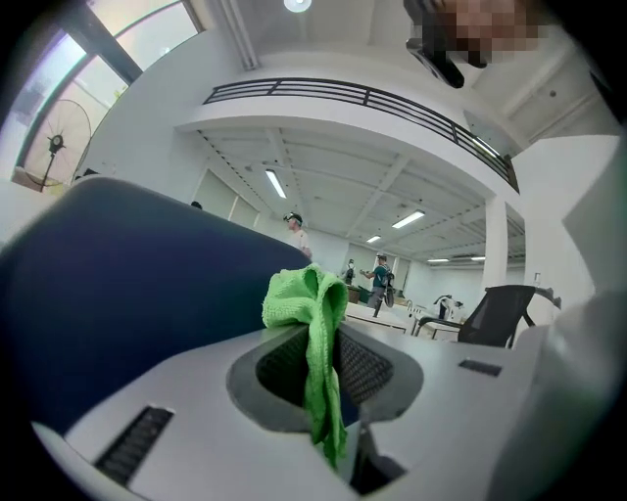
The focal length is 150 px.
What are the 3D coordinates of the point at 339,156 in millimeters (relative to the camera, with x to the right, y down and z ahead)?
(415, -1617, 2284)

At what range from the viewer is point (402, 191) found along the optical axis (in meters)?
2.63

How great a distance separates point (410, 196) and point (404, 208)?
0.58m

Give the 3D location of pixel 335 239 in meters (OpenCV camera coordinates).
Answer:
(0.757, -0.394, 5.488)

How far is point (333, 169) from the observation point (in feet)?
8.87

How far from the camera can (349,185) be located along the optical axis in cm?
308.5

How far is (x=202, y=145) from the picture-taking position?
7.943ft

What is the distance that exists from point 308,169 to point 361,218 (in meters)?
2.20

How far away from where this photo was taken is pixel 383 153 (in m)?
1.90

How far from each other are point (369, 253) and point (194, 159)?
228.13 inches

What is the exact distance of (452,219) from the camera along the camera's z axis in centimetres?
266.5

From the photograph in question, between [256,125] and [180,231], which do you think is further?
[256,125]

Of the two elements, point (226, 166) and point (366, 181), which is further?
point (226, 166)

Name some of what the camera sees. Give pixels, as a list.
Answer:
- cloth (306, 293)

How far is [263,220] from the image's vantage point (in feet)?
17.55

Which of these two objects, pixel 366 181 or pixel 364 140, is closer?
pixel 364 140

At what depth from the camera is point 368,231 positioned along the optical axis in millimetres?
4872

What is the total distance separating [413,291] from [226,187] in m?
7.33
